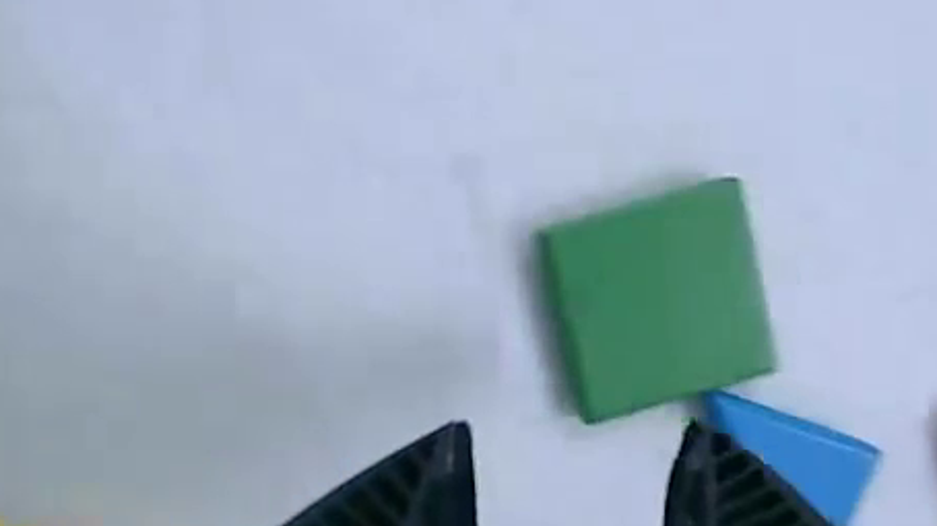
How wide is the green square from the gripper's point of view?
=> around 0.036 meters
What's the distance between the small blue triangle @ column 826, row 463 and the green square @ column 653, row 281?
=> around 0.048 meters
